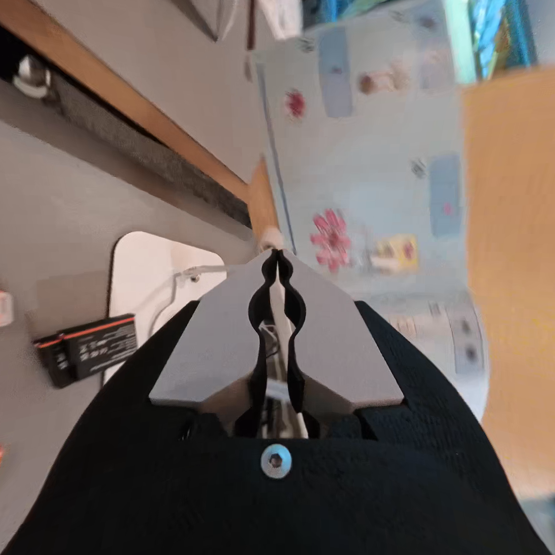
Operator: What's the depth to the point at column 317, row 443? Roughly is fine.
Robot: It's about 5 centimetres away.
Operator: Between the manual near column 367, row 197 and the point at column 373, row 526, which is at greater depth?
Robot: The manual near column 367, row 197.
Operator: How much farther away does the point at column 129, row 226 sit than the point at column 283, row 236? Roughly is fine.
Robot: About 7 centimetres.
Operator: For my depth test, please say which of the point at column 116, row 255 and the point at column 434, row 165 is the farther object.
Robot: The point at column 116, row 255 is further away.
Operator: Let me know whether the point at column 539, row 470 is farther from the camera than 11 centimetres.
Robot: yep
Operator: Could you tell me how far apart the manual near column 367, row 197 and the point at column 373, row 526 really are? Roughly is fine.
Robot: Approximately 18 centimetres.
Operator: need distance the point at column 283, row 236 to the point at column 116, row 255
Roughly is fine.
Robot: Just about 17 centimetres.
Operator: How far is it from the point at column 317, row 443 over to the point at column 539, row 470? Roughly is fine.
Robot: Roughly 31 centimetres in a straight line.
